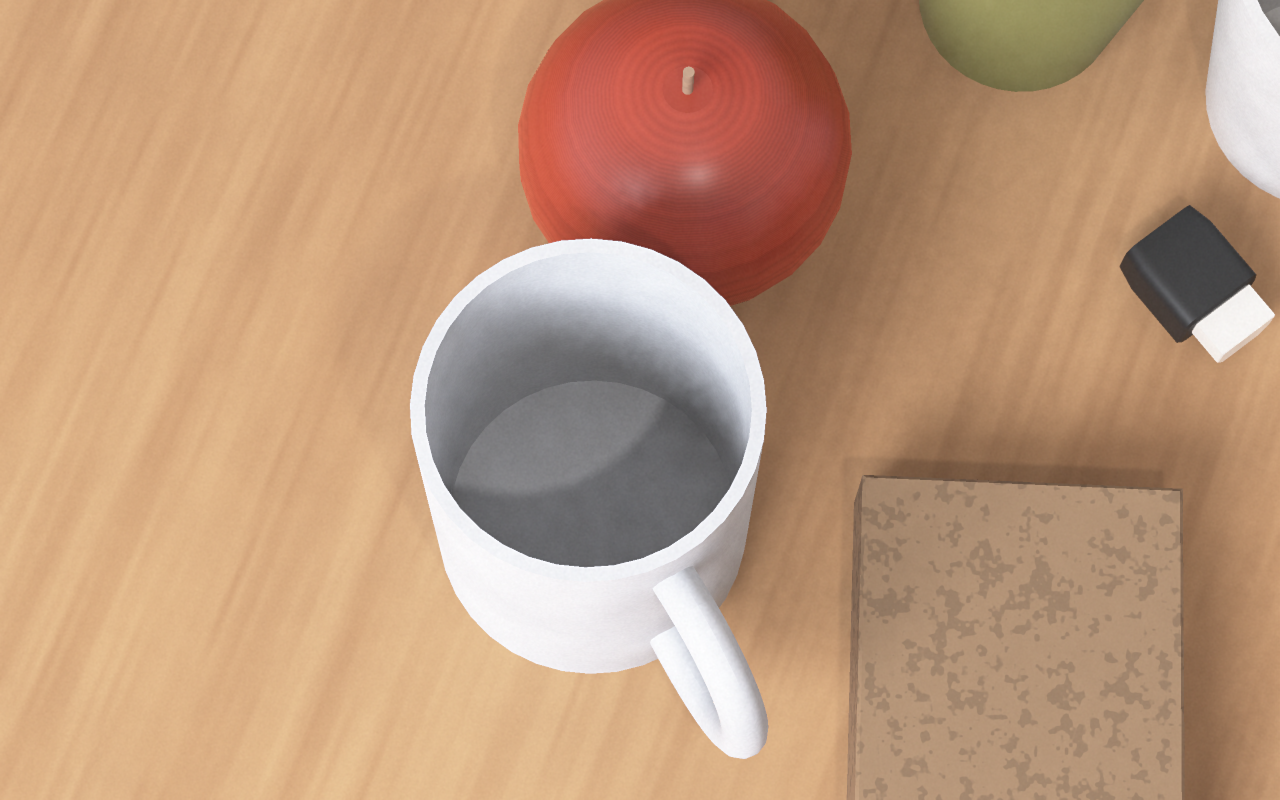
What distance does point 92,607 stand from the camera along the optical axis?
27.90 inches

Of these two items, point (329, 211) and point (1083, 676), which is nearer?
point (1083, 676)

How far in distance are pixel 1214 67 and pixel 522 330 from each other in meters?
0.180

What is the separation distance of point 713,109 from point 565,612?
11.7 cm

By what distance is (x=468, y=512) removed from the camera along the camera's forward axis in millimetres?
711

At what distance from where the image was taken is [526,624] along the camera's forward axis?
665mm

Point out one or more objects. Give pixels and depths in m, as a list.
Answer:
- mug [598,467]: 0.715 m

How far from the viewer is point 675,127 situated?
2.188ft

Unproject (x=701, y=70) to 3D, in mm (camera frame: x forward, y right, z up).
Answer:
(670, 14, 73)

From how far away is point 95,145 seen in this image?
2.429ft

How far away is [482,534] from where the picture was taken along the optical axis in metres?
0.612

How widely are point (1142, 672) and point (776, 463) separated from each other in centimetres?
10.2

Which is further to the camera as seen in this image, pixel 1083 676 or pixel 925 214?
pixel 925 214

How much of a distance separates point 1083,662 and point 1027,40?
0.145 meters

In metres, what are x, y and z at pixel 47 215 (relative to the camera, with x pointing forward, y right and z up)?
(0.735, -0.144, 0.045)

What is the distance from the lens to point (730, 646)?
0.621m

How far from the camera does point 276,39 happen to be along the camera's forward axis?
0.748 metres
